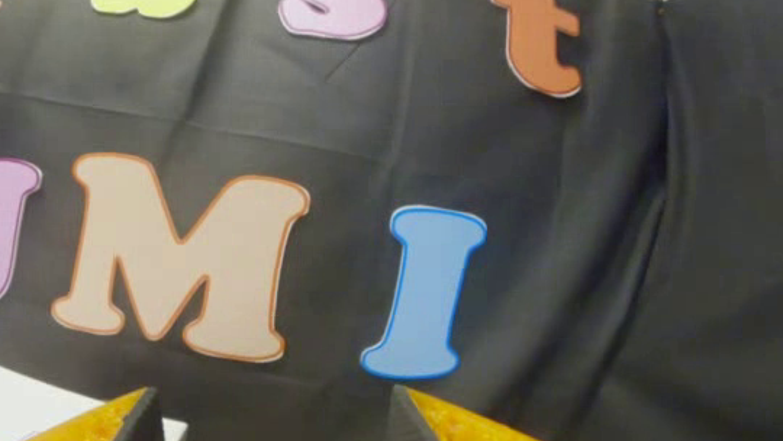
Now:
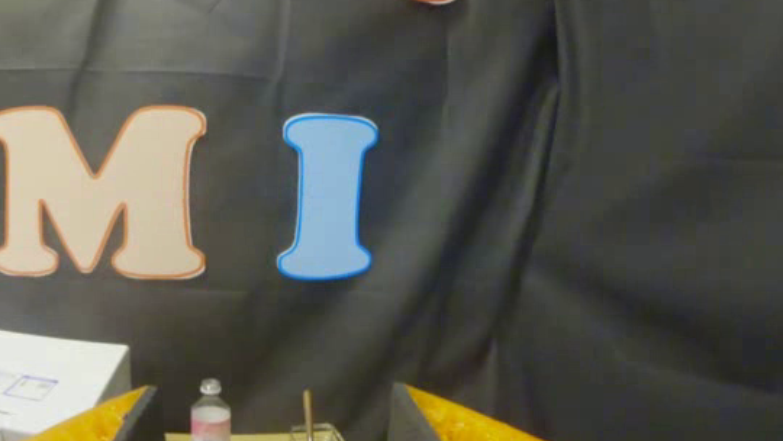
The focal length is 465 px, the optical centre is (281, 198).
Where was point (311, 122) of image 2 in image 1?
[420, 215]
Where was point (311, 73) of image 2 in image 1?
[426, 161]
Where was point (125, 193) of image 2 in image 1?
[210, 264]
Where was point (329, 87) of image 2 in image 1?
[443, 179]
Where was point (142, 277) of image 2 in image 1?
[214, 355]
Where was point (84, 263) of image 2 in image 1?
[153, 330]
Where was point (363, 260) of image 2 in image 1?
[449, 362]
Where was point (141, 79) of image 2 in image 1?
[244, 143]
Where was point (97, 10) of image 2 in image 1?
[205, 60]
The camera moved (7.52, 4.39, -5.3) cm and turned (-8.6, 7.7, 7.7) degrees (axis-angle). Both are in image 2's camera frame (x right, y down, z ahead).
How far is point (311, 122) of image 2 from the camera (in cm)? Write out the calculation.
Same point in image 1: (420, 215)
Lens distortion: too large to triangulate
Depth ~ 89.4 cm
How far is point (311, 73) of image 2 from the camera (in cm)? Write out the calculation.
Same point in image 1: (426, 161)
Lens distortion: too large to triangulate
Depth ~ 89.2 cm
